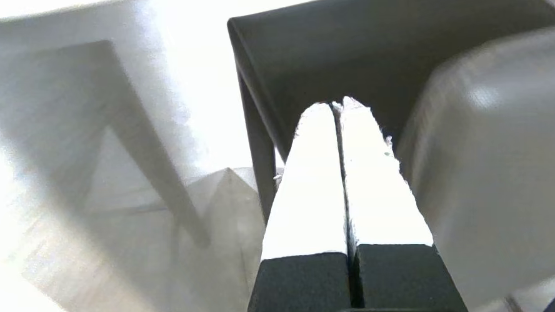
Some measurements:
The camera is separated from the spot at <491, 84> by 0.116 m.
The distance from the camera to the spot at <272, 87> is 0.456 m.
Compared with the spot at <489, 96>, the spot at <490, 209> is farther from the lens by 0.048 m.
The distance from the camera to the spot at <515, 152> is 0.137 m.
